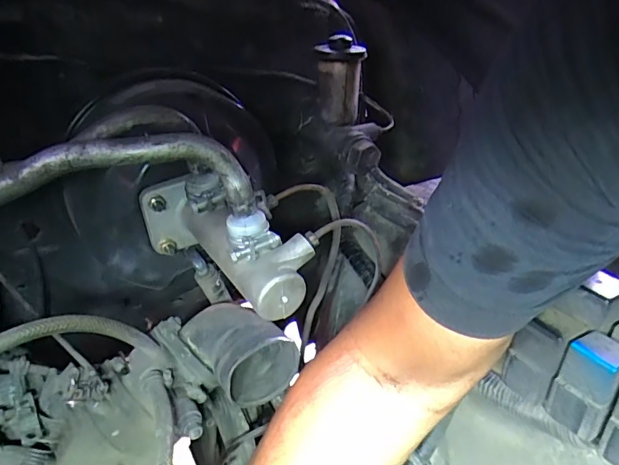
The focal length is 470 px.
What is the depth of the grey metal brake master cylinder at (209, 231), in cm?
36.2
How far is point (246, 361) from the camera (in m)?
0.371
